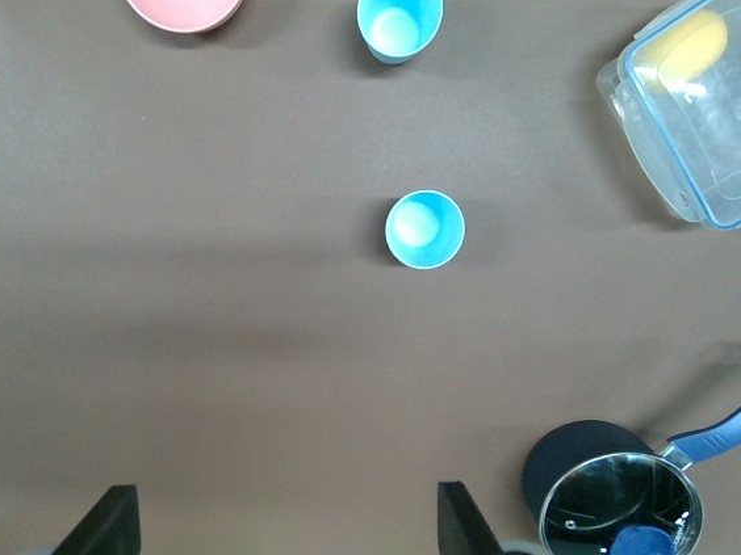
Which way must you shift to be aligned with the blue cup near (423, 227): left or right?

right

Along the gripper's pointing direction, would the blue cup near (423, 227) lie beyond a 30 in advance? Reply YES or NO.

NO

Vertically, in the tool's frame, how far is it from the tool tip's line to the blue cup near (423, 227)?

up by 3.9 in

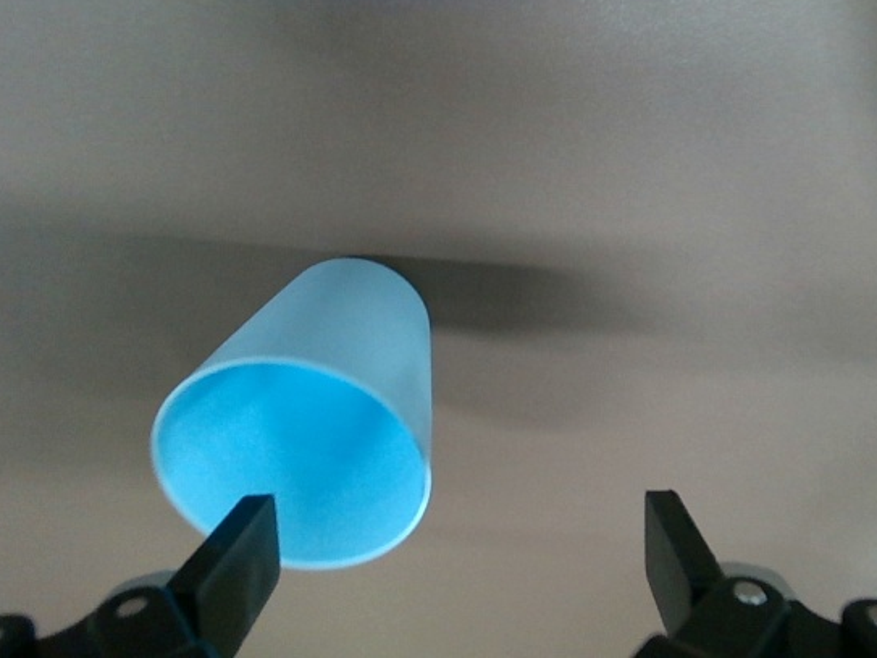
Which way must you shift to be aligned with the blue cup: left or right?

left

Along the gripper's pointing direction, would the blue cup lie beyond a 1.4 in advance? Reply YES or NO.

YES

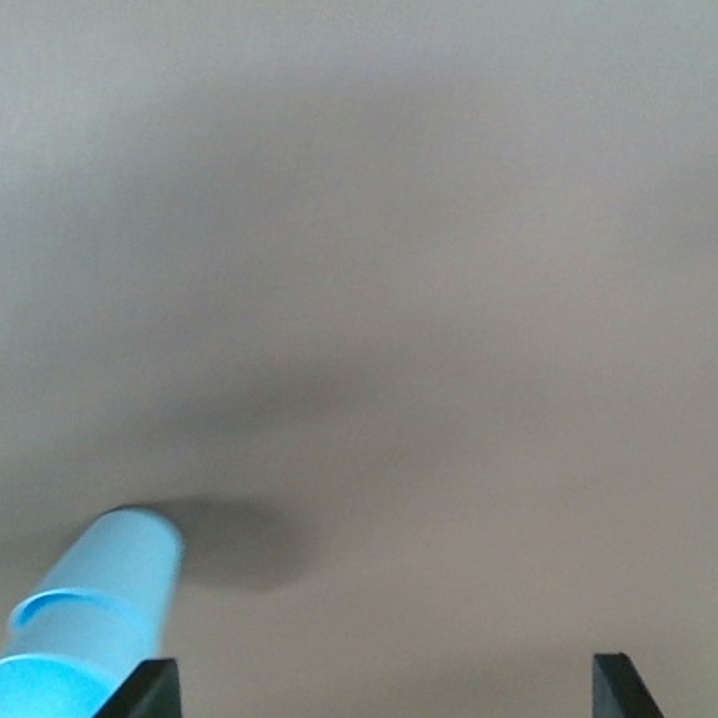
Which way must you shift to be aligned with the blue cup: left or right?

left

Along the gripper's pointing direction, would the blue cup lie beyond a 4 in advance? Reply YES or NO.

YES

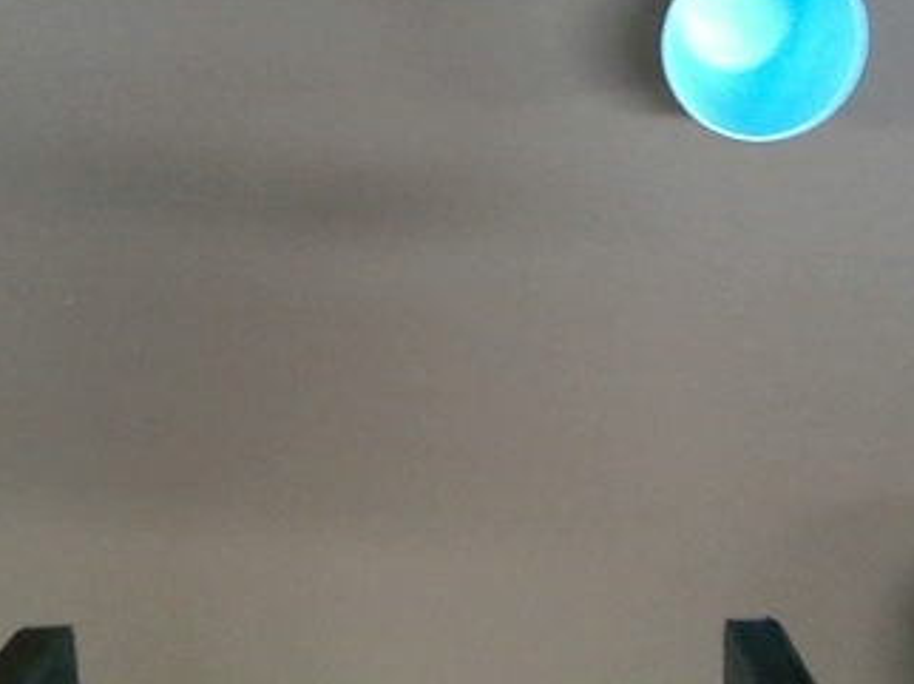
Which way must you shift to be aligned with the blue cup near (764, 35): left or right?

right

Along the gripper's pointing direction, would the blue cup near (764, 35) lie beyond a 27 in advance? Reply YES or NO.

NO

